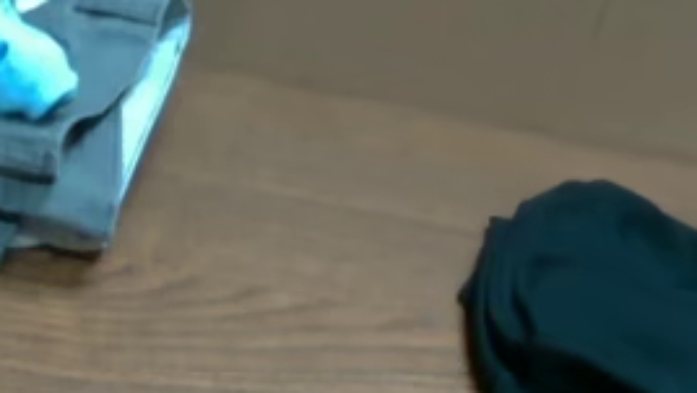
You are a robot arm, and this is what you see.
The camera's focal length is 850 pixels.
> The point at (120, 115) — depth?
38.8 centimetres
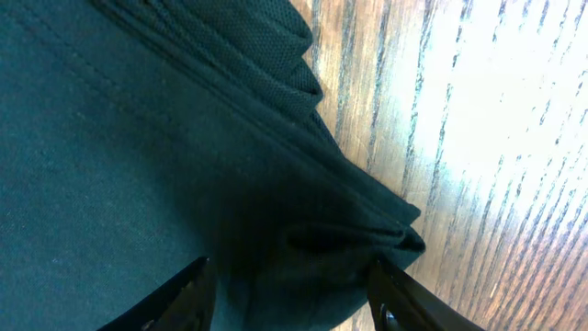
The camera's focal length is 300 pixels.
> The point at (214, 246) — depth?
10.3 centimetres
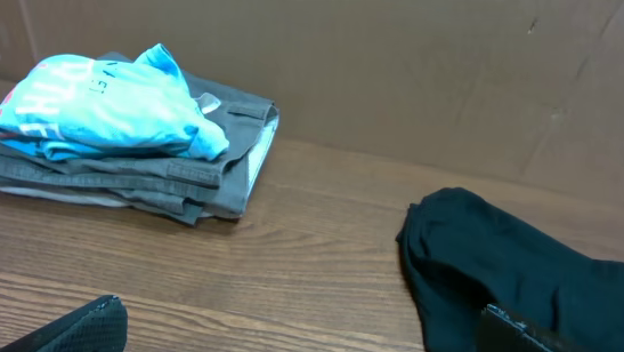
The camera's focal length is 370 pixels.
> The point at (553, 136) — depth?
60.4 centimetres
